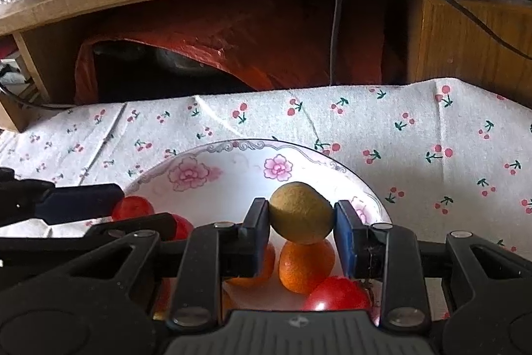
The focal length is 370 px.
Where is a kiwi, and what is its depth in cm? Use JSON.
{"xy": [302, 215], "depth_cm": 13.4}
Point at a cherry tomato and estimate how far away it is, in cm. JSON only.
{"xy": [337, 292], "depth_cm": 15.3}
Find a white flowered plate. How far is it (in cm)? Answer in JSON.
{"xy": [206, 184], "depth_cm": 23.5}
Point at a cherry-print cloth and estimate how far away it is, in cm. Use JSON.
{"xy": [451, 155], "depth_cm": 23.2}
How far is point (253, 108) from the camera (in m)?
0.291
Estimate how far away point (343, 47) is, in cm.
40.0
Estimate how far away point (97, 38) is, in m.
0.365
